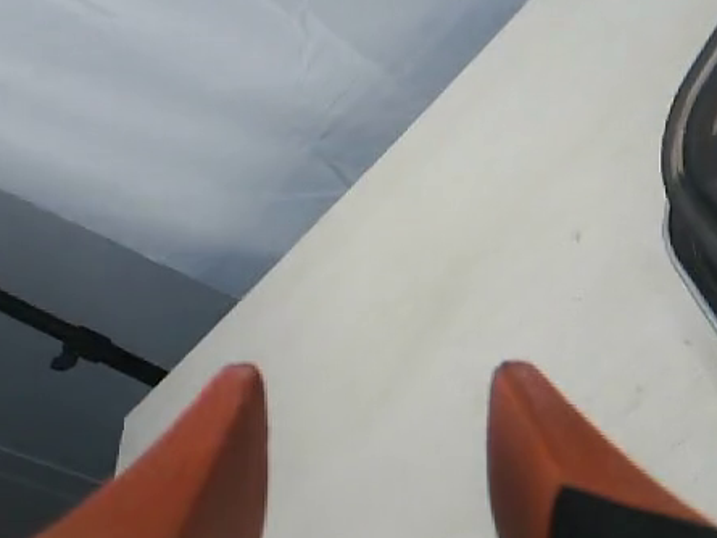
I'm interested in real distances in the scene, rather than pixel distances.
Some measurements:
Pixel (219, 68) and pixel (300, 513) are 15 inches apart.
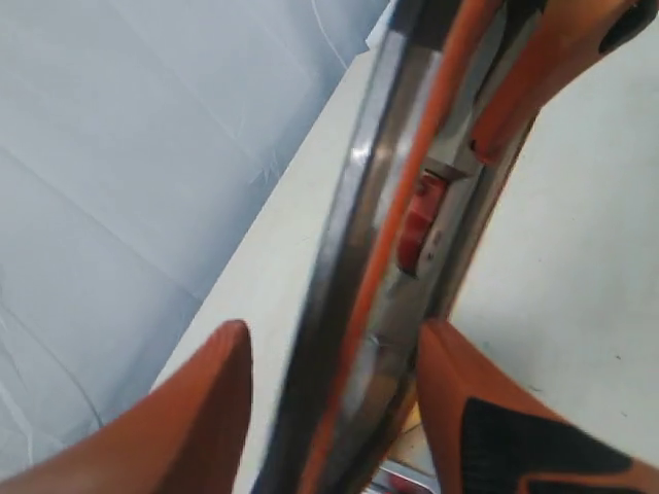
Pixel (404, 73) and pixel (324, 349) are 2 inches apart.
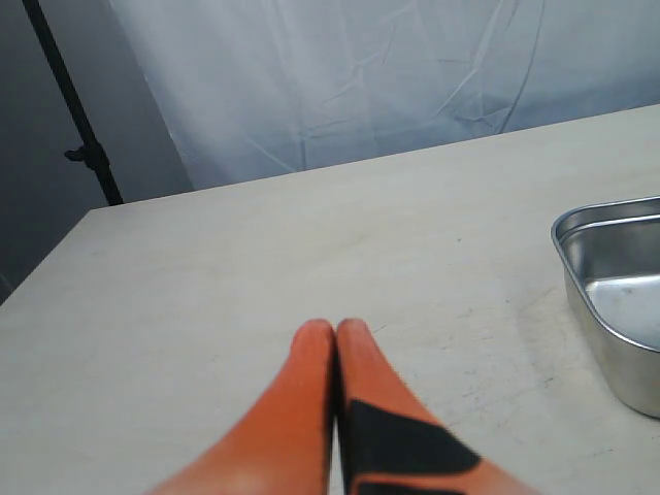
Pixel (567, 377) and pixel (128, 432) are 12 inches apart.
